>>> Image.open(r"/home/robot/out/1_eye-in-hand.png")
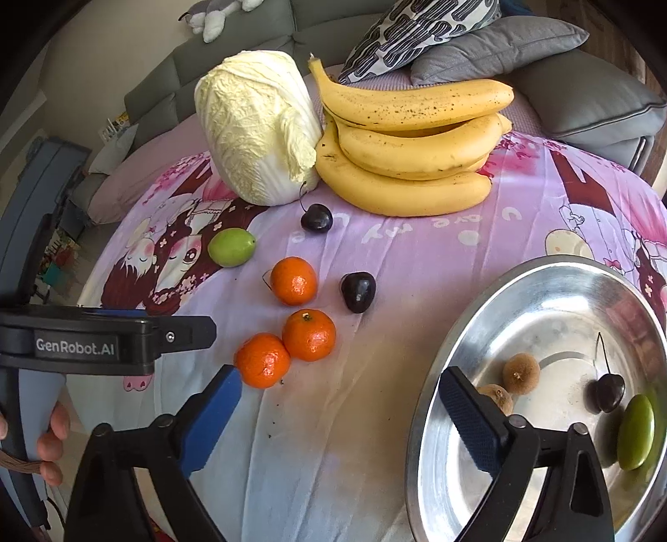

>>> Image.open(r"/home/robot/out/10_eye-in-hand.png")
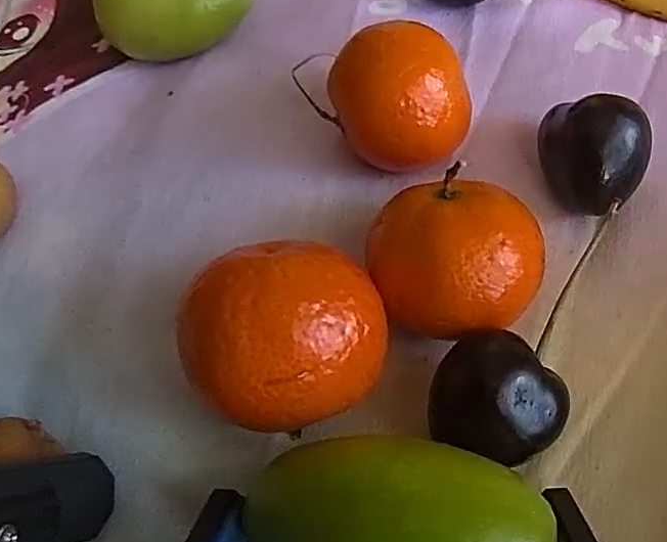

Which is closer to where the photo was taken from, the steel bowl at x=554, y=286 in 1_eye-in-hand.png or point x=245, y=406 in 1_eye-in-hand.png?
The steel bowl at x=554, y=286 in 1_eye-in-hand.png
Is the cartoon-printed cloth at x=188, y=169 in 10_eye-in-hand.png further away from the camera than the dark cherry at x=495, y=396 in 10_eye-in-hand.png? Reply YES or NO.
YES
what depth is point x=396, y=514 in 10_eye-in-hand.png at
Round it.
About 4 in
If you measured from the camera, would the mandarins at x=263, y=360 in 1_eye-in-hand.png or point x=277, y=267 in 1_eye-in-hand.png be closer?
The mandarins at x=263, y=360 in 1_eye-in-hand.png
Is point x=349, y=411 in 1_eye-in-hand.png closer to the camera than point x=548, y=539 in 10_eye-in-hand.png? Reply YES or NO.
NO
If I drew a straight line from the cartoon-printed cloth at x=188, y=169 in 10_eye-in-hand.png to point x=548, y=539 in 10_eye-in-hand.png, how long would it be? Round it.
About 5 in
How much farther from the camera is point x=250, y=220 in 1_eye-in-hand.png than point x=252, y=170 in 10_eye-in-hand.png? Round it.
4 in
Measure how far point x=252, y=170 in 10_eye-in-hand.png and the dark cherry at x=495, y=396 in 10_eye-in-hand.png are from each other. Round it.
About 3 in
